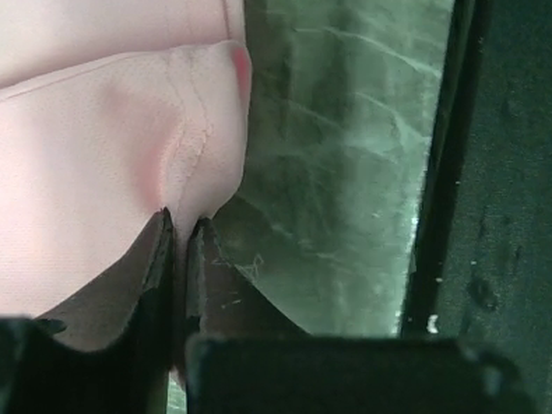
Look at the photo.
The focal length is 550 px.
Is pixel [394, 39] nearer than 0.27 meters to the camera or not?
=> yes
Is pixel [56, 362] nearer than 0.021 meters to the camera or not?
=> no
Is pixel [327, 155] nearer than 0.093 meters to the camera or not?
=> no
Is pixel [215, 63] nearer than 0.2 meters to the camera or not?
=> yes
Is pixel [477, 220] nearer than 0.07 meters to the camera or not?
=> no
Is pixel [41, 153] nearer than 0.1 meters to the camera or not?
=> no
